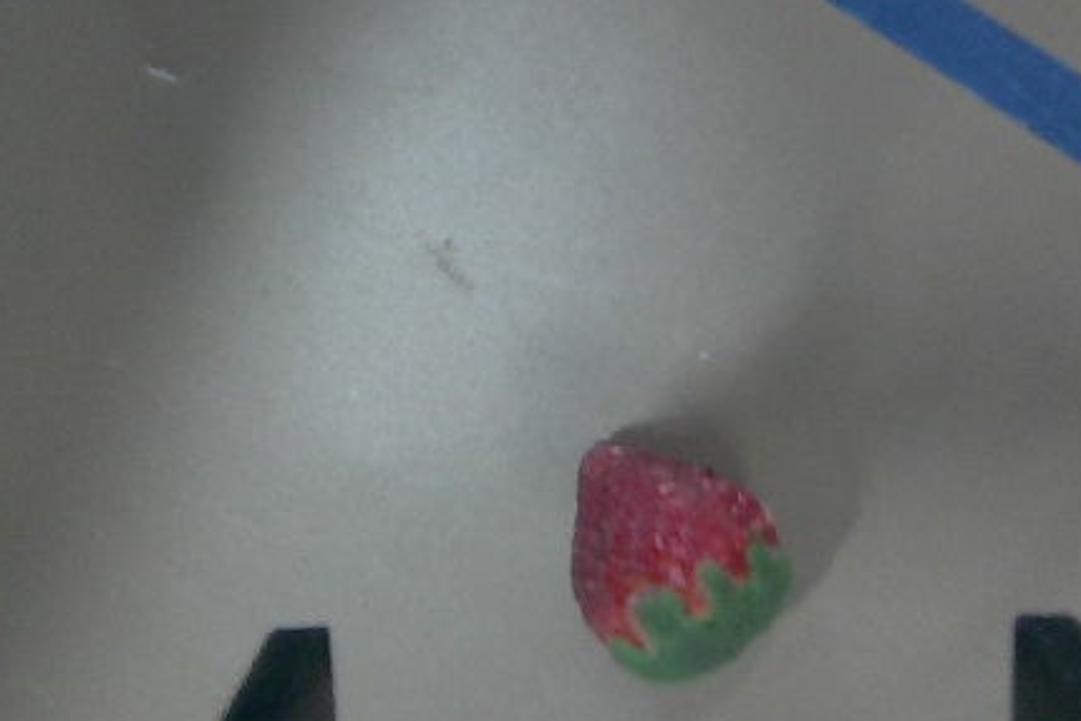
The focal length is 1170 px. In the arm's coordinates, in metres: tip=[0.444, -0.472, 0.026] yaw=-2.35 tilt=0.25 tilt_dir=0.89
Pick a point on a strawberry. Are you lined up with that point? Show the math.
Strawberry: at (684, 571)
Going straight down, the gripper lands at: (667, 655)
Error right in the image ~ 0.002 m
Error up in the image ~ 0.012 m
Image right, in the arm's axes = (cos(yaw), sin(yaw)) = (cos(-2.35), sin(-2.35)) = (-0.703, -0.711)
Image up, in the arm's axes = (-sin(yaw), cos(yaw)) = (0.711, -0.703)
Move = error right * image right + error up * image up = 0.002 * (-0.703, -0.711) + 0.012 * (0.711, -0.703) = (0.007, -0.010) m
Goal = tip + move = (0.444, -0.472) + (0.007, -0.010) = (0.451, -0.482) m
Length of the move = sqrt(0.007**2 + (-0.010)**2) = 0.012 m
Lined up (within 0.02 m)? 0.012 < 0.02, so yes
